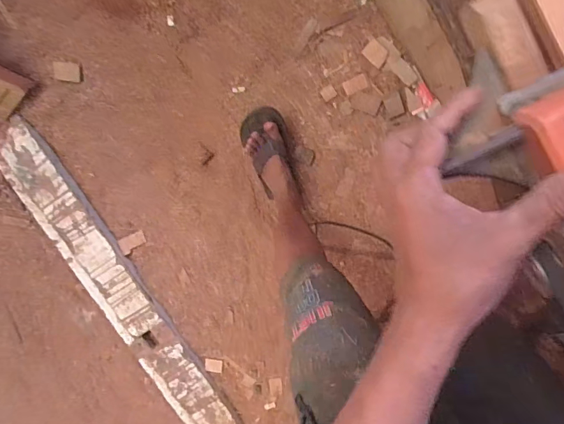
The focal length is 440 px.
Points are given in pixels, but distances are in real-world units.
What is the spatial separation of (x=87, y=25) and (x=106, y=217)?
1.719ft

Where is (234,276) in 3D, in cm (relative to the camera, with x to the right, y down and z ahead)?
(-13.1, 17.8, 120.7)

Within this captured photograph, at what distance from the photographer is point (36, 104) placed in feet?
4.015

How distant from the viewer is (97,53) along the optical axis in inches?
46.88

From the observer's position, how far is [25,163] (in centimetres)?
124.4

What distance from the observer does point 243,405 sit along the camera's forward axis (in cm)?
126.7

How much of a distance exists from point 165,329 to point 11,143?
0.683 metres

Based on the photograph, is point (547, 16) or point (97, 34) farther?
point (97, 34)

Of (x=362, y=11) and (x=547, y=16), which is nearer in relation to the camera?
(x=547, y=16)

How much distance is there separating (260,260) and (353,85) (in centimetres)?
52.8

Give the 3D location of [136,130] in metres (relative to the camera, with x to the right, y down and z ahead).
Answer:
(-0.395, -0.220, 1.191)

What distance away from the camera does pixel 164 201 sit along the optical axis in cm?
120.6

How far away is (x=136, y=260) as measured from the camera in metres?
1.247

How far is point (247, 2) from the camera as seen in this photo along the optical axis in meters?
1.157

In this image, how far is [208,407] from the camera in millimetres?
1258

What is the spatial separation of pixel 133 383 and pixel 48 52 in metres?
0.995

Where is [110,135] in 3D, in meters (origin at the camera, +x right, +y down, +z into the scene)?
(-0.471, -0.209, 1.204)

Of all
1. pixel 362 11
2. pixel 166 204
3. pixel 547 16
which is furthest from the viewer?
pixel 166 204

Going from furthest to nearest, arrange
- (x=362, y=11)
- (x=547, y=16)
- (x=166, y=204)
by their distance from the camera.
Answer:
(x=166, y=204)
(x=362, y=11)
(x=547, y=16)

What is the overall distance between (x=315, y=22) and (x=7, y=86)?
32.16 inches

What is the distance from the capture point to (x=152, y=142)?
118.6cm

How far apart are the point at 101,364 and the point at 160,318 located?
28.2 centimetres
